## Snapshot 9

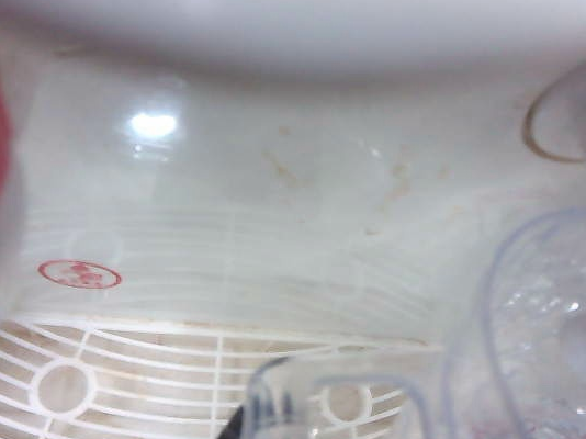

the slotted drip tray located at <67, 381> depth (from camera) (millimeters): 203
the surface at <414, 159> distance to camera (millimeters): 108
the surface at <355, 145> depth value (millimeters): 104
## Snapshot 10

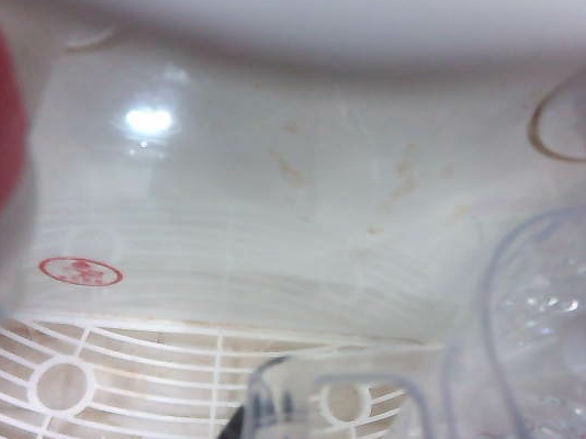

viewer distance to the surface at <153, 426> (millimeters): 203
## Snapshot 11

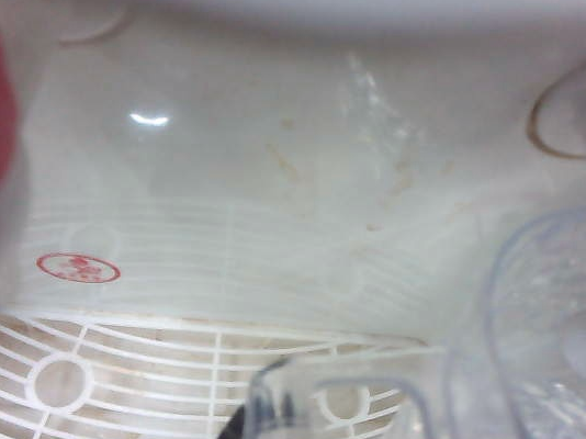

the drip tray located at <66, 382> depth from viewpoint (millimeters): 201
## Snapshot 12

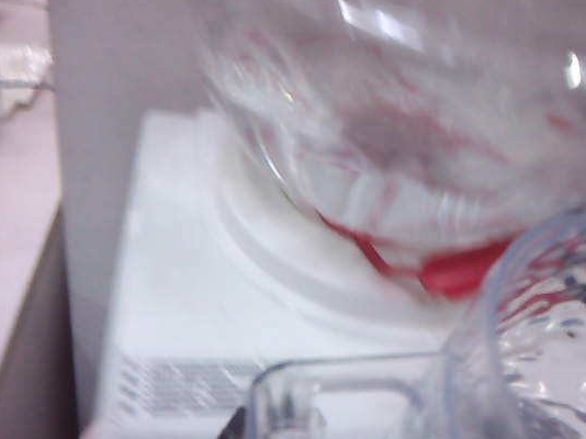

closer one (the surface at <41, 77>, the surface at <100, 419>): surface at <100, 419>
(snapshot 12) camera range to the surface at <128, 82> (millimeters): 402
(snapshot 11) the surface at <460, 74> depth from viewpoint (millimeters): 86
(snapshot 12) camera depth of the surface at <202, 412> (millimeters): 205
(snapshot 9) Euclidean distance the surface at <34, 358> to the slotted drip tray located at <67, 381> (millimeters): 16
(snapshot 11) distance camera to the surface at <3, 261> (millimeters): 165
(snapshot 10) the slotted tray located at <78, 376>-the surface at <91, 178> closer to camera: surface at <91, 178>
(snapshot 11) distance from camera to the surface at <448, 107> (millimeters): 93
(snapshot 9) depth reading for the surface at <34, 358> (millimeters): 203
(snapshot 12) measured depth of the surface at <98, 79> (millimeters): 400
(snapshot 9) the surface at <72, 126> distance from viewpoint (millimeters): 102
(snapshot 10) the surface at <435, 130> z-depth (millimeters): 99
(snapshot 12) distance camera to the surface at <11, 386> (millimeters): 446
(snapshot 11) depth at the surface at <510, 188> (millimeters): 116
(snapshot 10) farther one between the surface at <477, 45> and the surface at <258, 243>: surface at <258, 243>
